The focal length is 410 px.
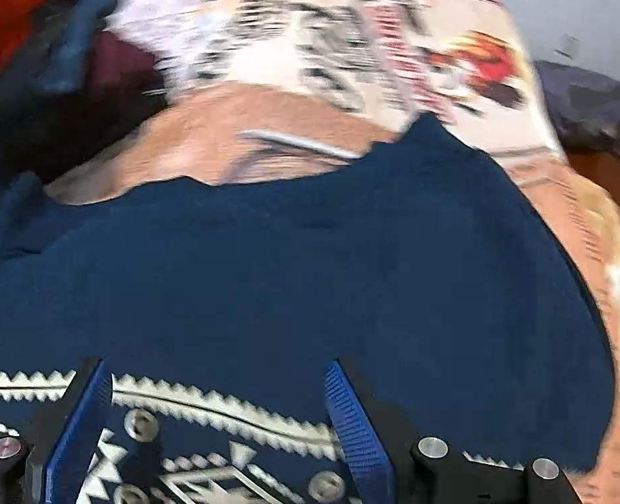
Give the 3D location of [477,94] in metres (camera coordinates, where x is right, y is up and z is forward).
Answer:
(0.225, 0.198, 0.473)

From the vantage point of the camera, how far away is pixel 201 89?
0.37 m

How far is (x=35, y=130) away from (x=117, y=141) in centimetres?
9.6

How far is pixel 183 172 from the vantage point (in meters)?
0.31

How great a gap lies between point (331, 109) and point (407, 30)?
0.899 feet

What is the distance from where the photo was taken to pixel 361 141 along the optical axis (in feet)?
1.17

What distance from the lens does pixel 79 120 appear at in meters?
0.27

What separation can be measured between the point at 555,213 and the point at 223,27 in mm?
440

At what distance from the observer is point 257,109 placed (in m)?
0.35

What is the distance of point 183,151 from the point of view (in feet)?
1.06

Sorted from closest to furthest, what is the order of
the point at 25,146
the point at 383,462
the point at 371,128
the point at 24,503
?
the point at 24,503, the point at 383,462, the point at 25,146, the point at 371,128

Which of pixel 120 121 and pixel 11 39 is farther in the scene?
pixel 120 121

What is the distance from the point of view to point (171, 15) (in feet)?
1.64

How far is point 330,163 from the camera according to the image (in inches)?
13.09

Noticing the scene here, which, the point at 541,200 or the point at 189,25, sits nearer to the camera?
the point at 541,200

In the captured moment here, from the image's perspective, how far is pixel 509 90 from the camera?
49.2cm

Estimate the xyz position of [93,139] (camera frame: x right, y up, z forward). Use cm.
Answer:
(-17.8, 9.9, 30.3)

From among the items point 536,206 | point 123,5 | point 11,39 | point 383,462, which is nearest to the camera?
point 383,462

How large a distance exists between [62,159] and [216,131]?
0.14 m

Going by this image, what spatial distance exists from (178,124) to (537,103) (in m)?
0.49

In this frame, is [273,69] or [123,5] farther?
[123,5]

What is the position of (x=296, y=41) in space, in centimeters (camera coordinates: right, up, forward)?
(-0.5, 25.1, 44.7)

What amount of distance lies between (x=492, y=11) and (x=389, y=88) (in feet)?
1.21
